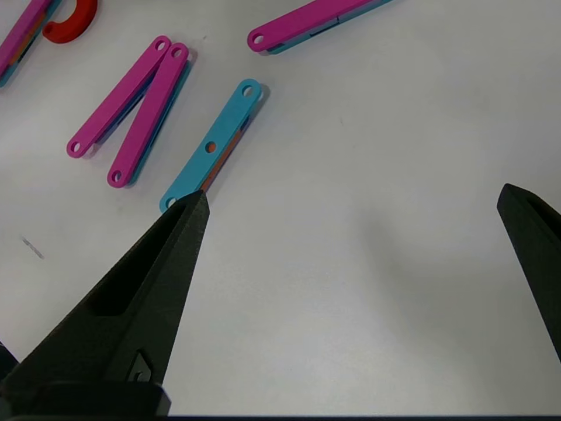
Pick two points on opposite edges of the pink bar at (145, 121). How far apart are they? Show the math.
Actual size ≈ 12.8 cm
Opposite edges: (114, 186), (183, 43)
Size in pixels = √((183 − 114)² + (186 − 43)²) = 159 px
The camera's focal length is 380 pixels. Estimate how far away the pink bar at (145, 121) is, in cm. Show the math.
Distance from the camera = focal length × actual size / size in pixels = 380 × 12.8 / 159 = 30.6 cm
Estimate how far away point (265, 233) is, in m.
0.26
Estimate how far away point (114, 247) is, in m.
0.30
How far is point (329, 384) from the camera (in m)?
0.23
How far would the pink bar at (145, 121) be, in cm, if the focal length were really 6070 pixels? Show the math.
Distance from the camera = focal length × actual size / size in pixels = 6070 × 12.8 / 159 = 488.7 cm
